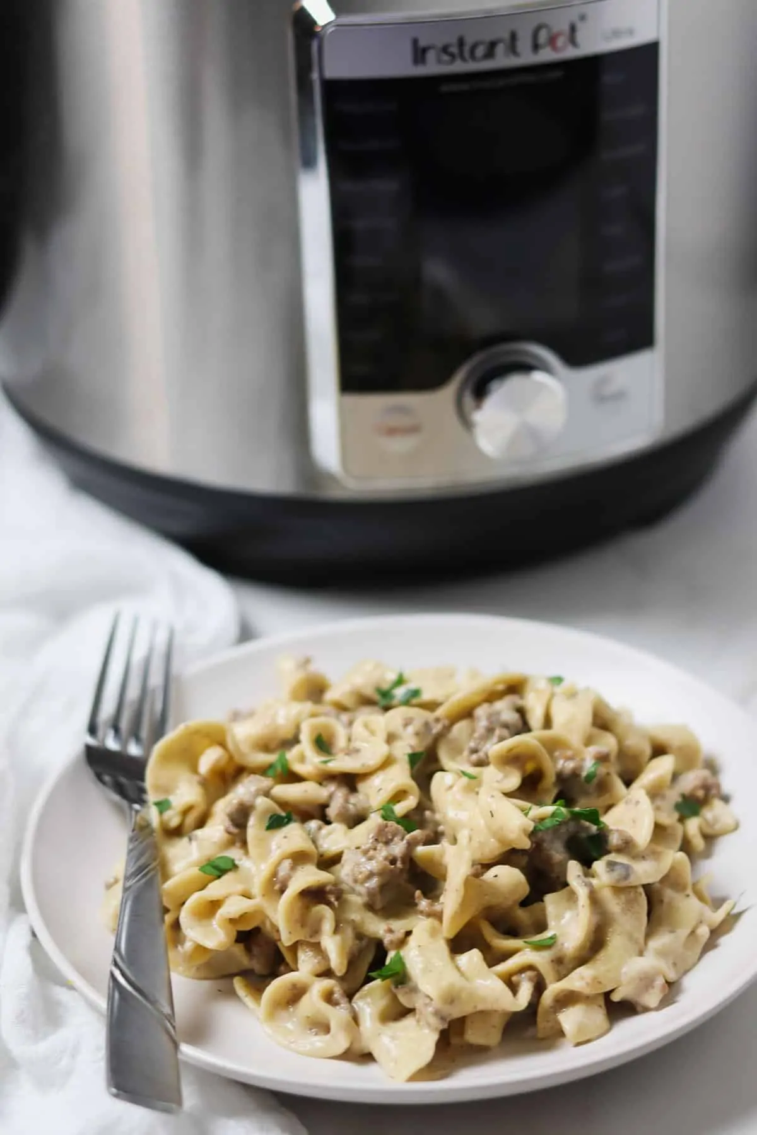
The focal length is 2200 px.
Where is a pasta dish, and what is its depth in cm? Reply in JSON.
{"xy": [433, 858], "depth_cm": 64.7}
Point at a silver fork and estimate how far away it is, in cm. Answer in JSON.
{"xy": [140, 895], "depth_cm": 64.4}
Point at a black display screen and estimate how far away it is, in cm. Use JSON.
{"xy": [494, 215], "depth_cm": 75.8}
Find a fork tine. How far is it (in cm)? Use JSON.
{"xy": [123, 689], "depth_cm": 75.6}
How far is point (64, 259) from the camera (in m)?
0.791
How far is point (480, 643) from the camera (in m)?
0.784
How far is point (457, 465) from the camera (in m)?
0.796
